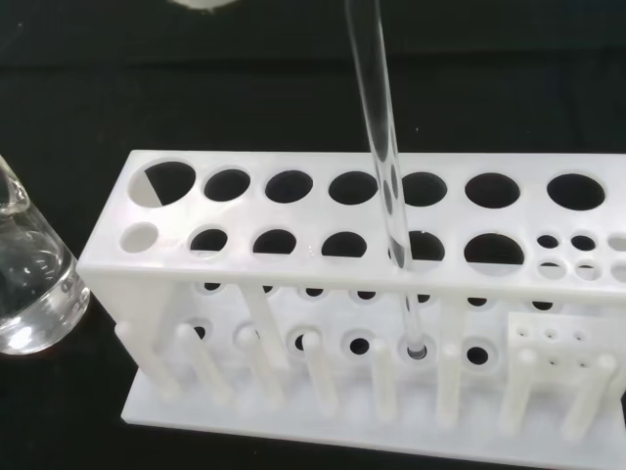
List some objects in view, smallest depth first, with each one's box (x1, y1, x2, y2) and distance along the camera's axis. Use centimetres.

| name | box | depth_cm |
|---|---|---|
| white test tube rack | [78, 151, 626, 469] | 24.5 |
| clear glass flask | [0, 157, 89, 354] | 31.3 |

